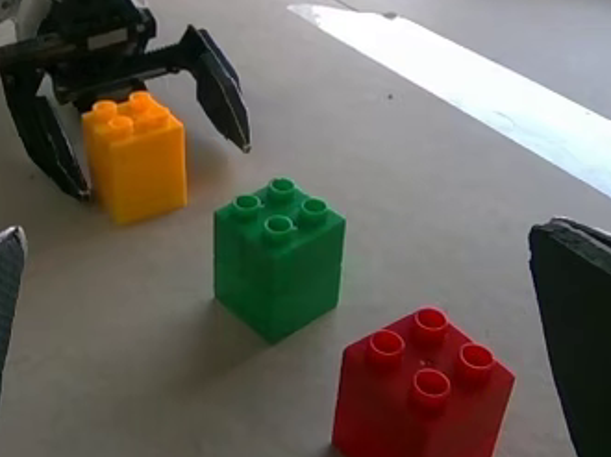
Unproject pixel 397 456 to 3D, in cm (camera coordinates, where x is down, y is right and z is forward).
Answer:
(5.6, 2.2, 18.7)

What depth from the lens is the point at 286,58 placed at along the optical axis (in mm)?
408

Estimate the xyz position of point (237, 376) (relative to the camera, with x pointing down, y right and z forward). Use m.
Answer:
(0.045, -0.021, 0.227)

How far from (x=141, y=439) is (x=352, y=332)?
77 mm

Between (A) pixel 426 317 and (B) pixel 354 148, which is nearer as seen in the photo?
(A) pixel 426 317

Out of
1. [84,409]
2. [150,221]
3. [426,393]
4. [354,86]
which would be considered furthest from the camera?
[354,86]

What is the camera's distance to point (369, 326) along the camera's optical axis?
24.9 cm

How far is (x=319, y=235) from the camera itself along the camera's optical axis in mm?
228

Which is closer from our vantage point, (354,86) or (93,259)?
(93,259)

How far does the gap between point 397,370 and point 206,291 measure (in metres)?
0.091

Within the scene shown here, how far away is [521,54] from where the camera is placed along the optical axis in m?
0.426

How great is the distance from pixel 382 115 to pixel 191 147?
0.096m

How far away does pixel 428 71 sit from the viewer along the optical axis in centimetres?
40.4

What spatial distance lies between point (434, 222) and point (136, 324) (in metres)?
0.123

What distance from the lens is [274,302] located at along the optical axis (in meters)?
0.228

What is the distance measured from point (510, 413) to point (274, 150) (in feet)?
0.517

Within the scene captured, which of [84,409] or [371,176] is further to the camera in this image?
[371,176]

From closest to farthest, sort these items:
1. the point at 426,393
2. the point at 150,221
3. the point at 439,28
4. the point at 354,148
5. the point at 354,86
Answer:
the point at 426,393 < the point at 150,221 < the point at 354,148 < the point at 354,86 < the point at 439,28

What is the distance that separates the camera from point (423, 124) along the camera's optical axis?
0.356 m

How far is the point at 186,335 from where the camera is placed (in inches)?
9.43

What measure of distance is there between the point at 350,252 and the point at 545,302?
17.6cm

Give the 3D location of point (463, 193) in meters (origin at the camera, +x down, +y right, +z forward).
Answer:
(-0.015, 0.064, 0.310)

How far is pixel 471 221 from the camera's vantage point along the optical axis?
0.296 m
